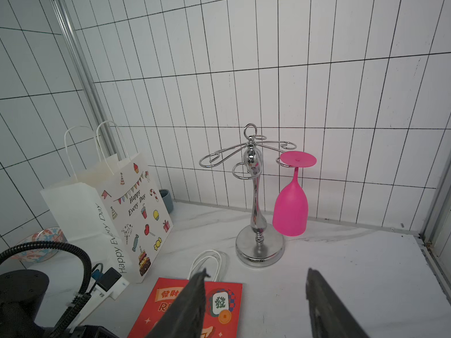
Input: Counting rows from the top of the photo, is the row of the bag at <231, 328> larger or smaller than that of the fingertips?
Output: larger
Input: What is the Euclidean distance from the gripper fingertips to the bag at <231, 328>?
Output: 15.3in
